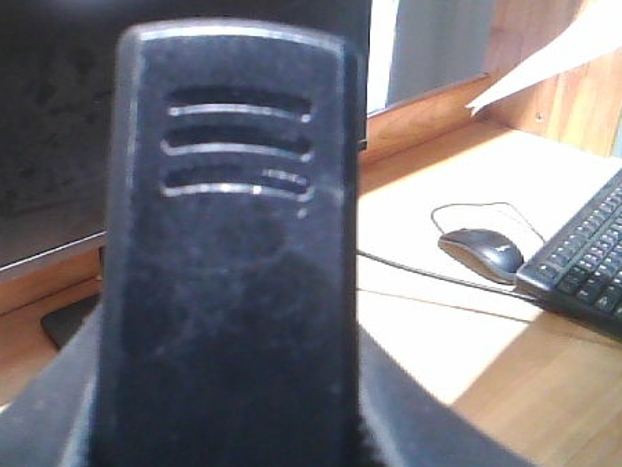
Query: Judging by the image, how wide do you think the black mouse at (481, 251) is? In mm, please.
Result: approximately 54 mm
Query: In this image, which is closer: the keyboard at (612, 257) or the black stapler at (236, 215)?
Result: the black stapler
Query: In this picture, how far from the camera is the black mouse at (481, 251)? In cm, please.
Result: approximately 80.4 cm
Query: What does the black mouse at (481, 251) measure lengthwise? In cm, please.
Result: approximately 9.1 cm
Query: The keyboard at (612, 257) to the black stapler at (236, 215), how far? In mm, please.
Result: approximately 825 mm
